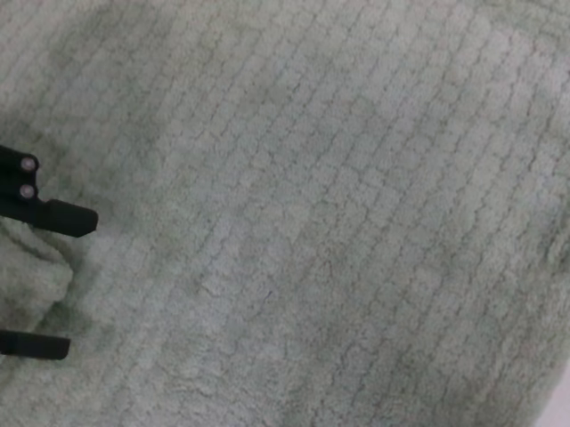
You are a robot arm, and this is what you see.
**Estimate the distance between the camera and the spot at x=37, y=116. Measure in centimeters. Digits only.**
25.6

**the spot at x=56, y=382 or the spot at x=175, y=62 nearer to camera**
spot at x=56, y=382

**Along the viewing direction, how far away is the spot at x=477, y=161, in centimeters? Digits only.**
21.0

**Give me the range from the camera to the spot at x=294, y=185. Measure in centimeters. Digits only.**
22.0

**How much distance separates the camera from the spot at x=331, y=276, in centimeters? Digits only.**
20.5

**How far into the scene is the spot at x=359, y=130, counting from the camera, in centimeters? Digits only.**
22.3

